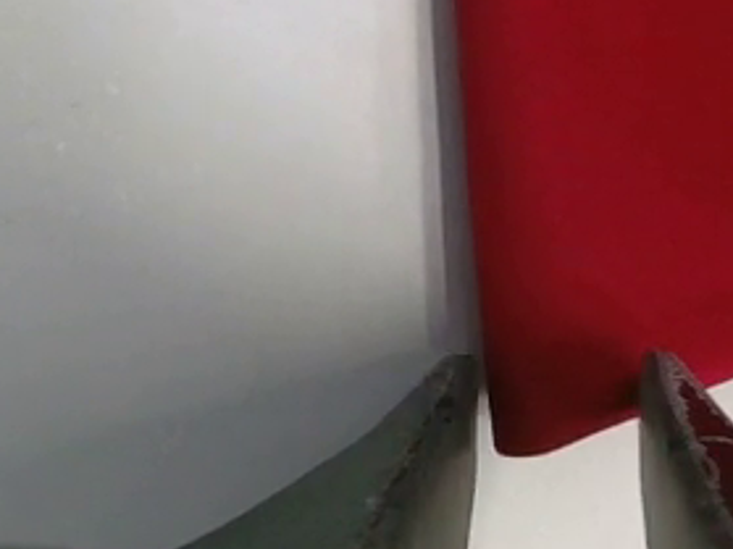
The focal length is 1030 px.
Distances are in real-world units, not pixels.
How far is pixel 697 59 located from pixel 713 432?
3.71 inches

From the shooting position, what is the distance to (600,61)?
6.40 inches

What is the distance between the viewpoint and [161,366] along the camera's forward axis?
0.127 meters

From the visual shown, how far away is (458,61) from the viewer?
0.150 meters

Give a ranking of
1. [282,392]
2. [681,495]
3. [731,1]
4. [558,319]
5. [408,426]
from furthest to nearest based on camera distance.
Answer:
[731,1]
[558,319]
[282,392]
[408,426]
[681,495]

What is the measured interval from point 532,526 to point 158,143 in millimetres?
88

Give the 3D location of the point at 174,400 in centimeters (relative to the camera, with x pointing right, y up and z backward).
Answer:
(-2.2, -1.5, -12.8)

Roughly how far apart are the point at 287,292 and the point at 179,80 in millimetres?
30

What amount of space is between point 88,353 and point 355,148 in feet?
0.143

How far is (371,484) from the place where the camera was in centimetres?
9.7

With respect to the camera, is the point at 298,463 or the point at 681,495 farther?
the point at 298,463

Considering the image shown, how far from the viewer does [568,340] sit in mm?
160

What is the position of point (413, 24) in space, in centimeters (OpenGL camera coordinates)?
(0.7, 3.5, -14.5)

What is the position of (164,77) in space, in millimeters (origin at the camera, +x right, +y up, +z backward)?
(-23, 23, -124)

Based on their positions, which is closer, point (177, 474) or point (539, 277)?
point (177, 474)

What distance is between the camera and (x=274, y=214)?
0.134 m

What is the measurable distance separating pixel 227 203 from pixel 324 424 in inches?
1.30

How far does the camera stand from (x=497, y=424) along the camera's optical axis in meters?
0.159

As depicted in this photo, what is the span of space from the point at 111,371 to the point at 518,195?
63 millimetres

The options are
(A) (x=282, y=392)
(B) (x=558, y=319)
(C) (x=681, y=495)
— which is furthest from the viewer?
(B) (x=558, y=319)

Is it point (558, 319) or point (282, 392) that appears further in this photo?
point (558, 319)

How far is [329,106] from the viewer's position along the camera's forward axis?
13.8 cm

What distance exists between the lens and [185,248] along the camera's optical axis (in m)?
0.128
